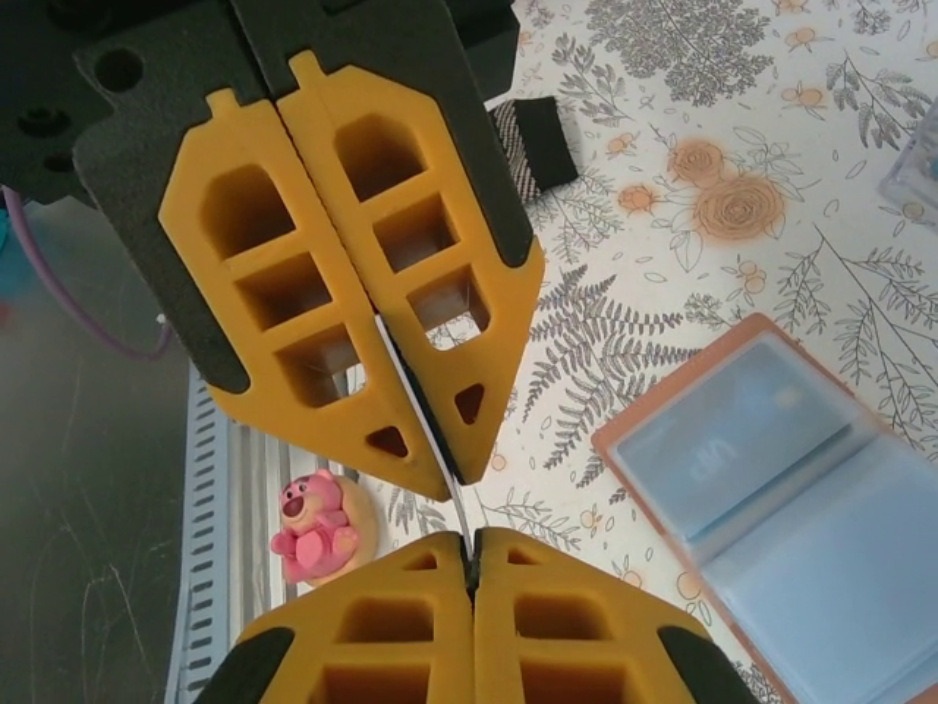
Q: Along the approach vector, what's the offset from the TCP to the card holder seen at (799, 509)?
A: 4.5in
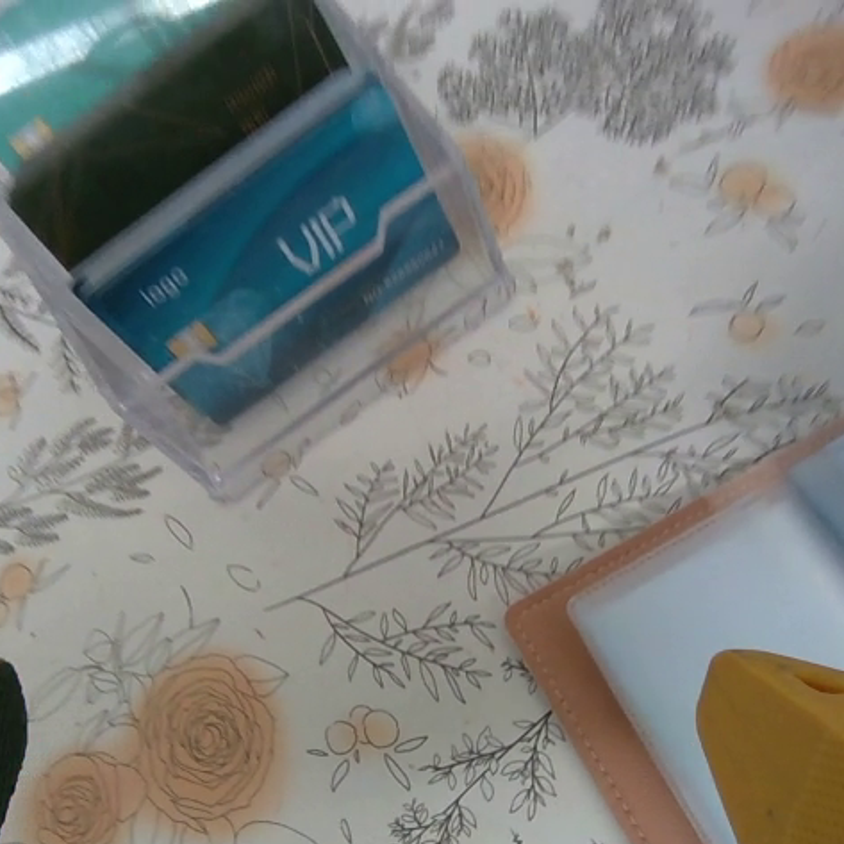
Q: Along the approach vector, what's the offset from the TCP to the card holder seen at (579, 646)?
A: 2.5in
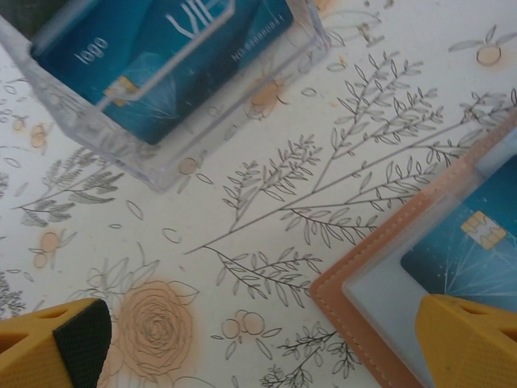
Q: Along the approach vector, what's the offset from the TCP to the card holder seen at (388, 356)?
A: 0.4in
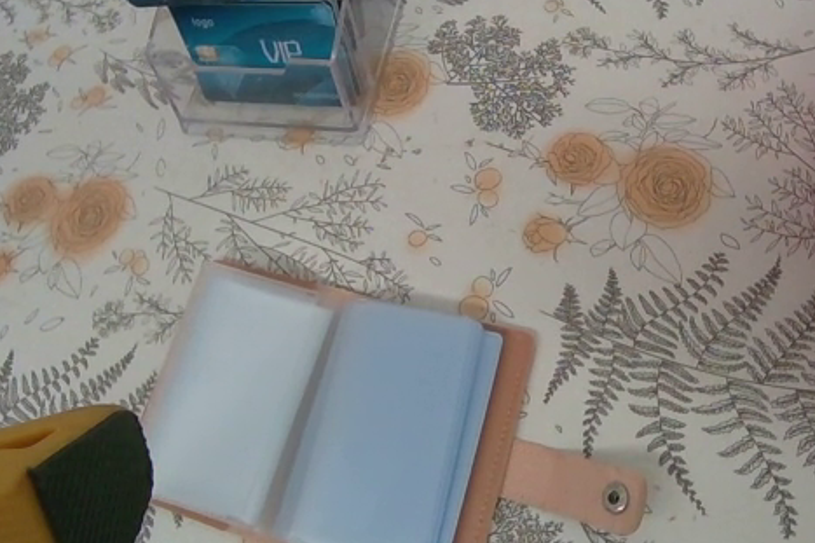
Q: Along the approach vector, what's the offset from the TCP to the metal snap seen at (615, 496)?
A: 3.9in
